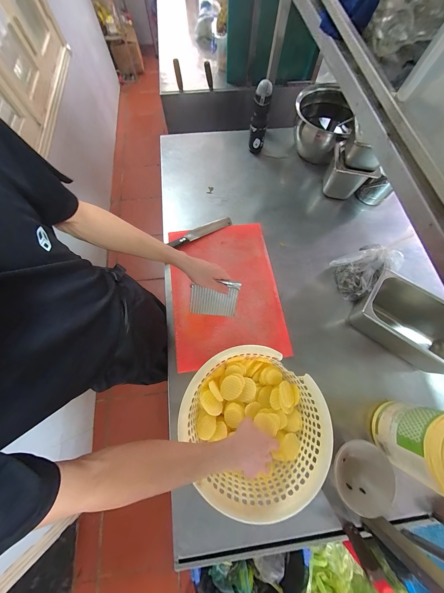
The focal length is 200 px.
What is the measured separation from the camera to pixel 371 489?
49.9 centimetres

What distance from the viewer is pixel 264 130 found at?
2.727ft

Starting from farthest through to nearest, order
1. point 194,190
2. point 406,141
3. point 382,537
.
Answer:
1. point 194,190
2. point 382,537
3. point 406,141

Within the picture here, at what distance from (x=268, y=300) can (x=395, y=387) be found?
1.595 feet

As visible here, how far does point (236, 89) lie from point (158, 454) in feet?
5.139

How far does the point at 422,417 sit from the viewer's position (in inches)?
18.39

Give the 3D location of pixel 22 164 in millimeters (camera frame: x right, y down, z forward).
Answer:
(-266, -176, 269)

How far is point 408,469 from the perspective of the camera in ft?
1.515

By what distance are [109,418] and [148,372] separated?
1000mm

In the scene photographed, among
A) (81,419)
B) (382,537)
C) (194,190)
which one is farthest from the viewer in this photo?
(81,419)

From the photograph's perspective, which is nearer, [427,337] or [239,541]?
[239,541]

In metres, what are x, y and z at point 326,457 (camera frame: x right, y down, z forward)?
(0.234, 0.357, 0.449)

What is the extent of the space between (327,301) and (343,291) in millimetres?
104

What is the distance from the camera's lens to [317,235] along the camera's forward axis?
0.804m

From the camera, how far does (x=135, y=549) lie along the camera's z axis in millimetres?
1137

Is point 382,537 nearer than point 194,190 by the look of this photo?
Yes

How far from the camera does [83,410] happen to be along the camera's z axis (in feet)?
4.156

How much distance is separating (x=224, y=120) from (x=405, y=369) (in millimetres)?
1369

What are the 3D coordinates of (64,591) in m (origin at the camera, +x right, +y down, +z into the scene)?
(-0.796, 1.490, 1.019)

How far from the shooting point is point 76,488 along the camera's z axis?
26.1cm

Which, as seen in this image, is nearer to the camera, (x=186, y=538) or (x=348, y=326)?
(x=186, y=538)

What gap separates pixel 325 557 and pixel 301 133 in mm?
1972

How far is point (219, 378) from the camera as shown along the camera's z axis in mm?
545
